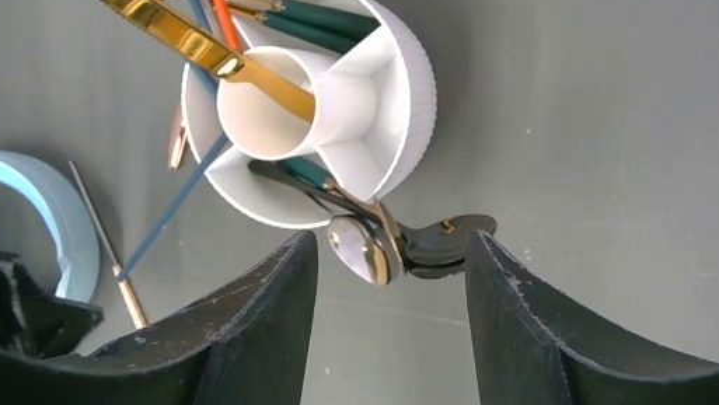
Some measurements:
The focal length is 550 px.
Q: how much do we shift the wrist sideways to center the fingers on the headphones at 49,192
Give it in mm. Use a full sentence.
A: Lining my fingers up with the headphones at 49,192 takes a sideways move of 300 mm to the left.
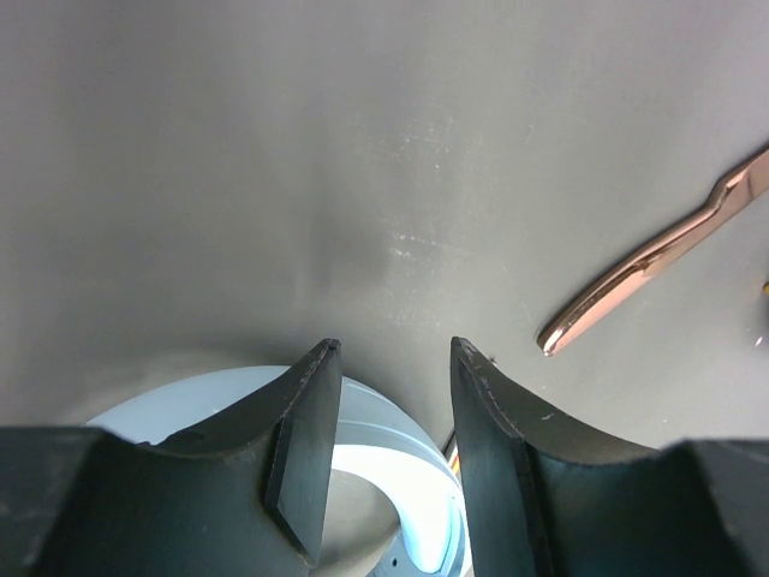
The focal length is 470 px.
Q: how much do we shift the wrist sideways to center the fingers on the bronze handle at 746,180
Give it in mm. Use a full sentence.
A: Lining my fingers up with the bronze handle takes a sideways move of 150 mm to the right.
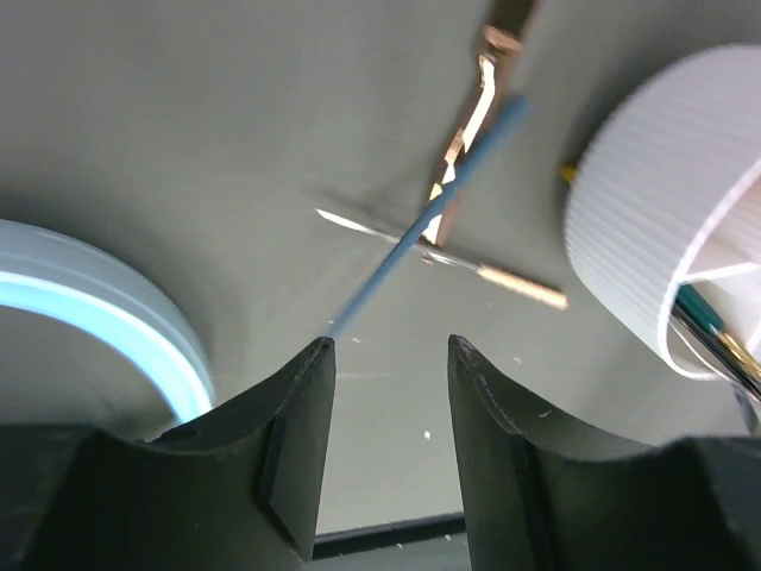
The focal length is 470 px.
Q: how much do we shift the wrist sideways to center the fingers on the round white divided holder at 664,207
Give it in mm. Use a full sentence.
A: Lining my fingers up with the round white divided holder at 664,207 takes a sideways move of 111 mm to the right.
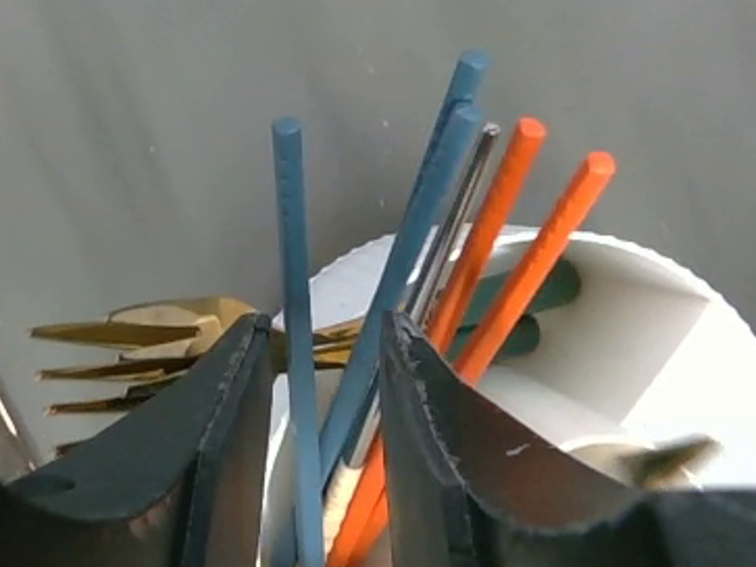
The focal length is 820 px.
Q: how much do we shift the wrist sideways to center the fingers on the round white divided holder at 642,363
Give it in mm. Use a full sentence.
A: Lining my fingers up with the round white divided holder takes a sideways move of 87 mm to the right.
